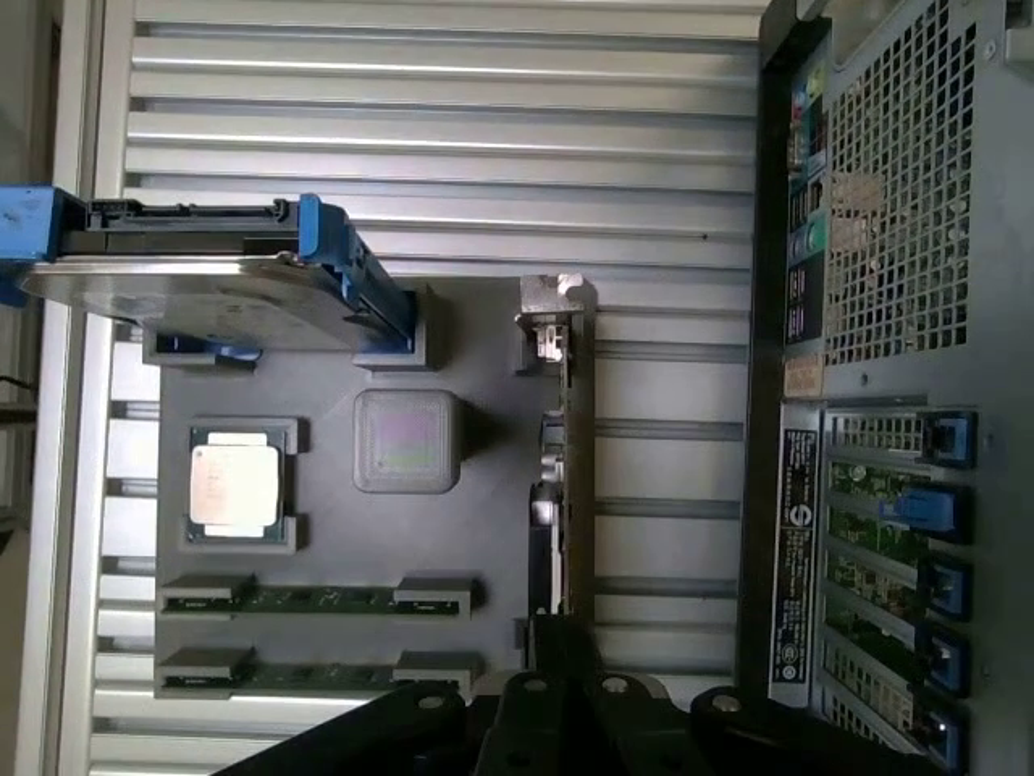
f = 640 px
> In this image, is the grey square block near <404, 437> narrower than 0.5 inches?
No.
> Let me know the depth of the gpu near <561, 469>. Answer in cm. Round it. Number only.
24
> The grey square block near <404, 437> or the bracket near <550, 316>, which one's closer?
grey square block
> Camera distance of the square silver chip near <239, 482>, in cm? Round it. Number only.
30
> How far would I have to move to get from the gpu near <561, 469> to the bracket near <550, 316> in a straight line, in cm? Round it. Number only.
6
